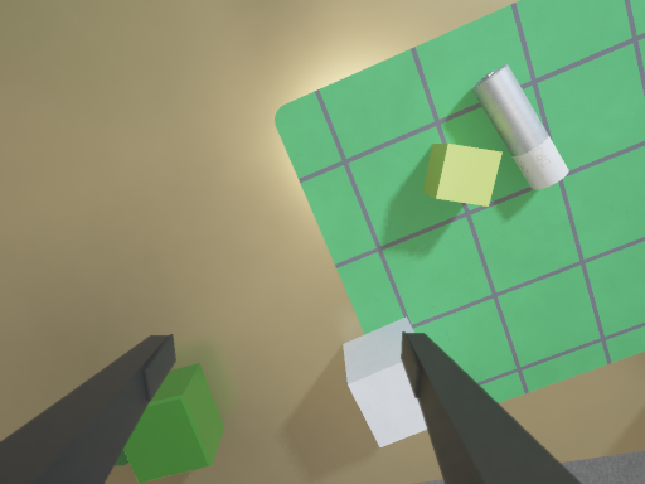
true distance the battery at pixel column 519, row 127 to point column 193, row 458: 27.2 cm
true distance the block at pixel column 461, row 173 to point column 182, row 155: 16.2 cm
true distance point column 173, row 183 to point column 281, row 425: 18.3 cm
true distance point column 405, row 39 to point column 59, row 130: 20.7 cm
shallower of point column 59, row 130 and point column 281, row 425: point column 59, row 130
the block at pixel column 461, row 173 observed depth: 21.3 cm
camera-to-battery at pixel column 519, row 127 distance: 21.6 cm
range to point column 478, row 207: 24.7 cm
